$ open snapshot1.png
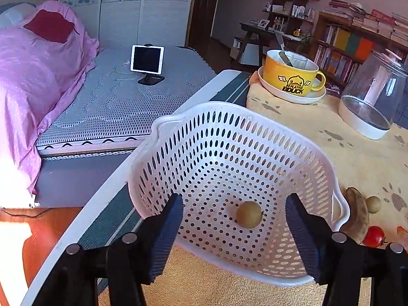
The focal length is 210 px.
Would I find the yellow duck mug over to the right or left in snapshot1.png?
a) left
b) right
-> b)
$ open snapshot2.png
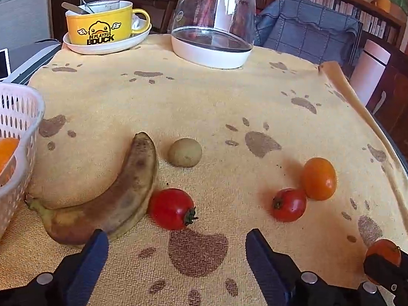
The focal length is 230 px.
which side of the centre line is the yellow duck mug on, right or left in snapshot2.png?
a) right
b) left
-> b)
